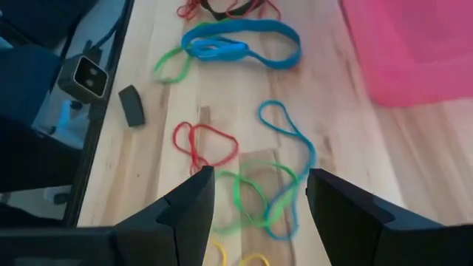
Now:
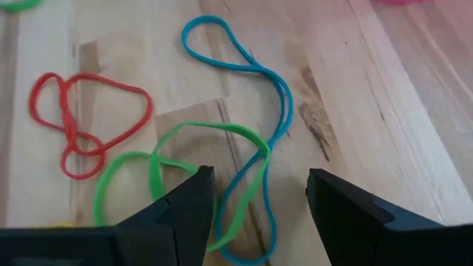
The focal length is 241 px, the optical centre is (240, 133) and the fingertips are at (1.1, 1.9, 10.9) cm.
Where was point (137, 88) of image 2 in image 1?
[230, 136]
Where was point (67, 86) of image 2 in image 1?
[193, 129]
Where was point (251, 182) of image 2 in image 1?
[287, 197]
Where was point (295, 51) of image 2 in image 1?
[322, 126]
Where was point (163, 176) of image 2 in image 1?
[240, 187]
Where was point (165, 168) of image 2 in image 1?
[242, 183]
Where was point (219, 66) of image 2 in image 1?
[277, 129]
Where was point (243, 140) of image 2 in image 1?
[285, 174]
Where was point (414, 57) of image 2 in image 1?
[393, 141]
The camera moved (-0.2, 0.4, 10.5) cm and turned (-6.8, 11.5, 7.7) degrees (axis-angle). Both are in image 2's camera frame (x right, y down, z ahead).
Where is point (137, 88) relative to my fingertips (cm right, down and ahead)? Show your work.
Match in image 1: (230, 136)
Lens distortion: small
With the camera's turn undone = (230, 136) rotated by (6.8, -11.5, -7.7) degrees = (179, 112)
Disparity in x = 179 - 137 = 42 px
Pixels from centre = 179 - 240 = -61 px
Depth = (focal length · move right - pixels from centre · move ahead) / disparity = (241 · (-0.2) - (-61) · 10.5) / 42 = (-48.2 - (-640.5)) / 42 = 592.3 / 42 = 14.1 cm
Right of the camera = (x - centre x) · depth / focal length = (137 - 240) · 14.1 / 241 = -6.0 cm
Down from the camera = (y - centre y) · depth / focal length = (88 - 133) · 14.1 / 241 = -2.6 cm
Offset = (right, down, depth) - fingertips = (-6.0, -2.6, 14.1) - (1.1, 1.9, 10.9) = (-7.1, -4.5, 3.2) cm
Would closing now pinch that exact spot? no
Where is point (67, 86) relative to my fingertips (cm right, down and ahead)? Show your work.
Match in image 1: (193, 129)
Lens distortion: small
With the camera's turn undone = (193, 129) rotated by (6.8, -11.5, -7.7) degrees = (137, 109)
Disparity in x = 137 - 67 = 70 px
Pixels from centre = 137 - 240 = -103 px
Depth = (focal length · move right - pixels from centre · move ahead) / disparity = (241 · (-0.2) - (-103) · 10.5) / 70 = (-48.2 - (-1081.5)) / 70 = 1033.3 / 70 = 14.8 cm
Right of the camera ≈ -10.8 cm
Down from the camera ≈ -3.0 cm
Offset = (right, down, depth) - fingertips = (-10.8, -3.0, 14.8) - (1.1, 1.9, 10.9) = (-11.9, -4.9, 3.9) cm
Would closing now pinch that exact spot? no
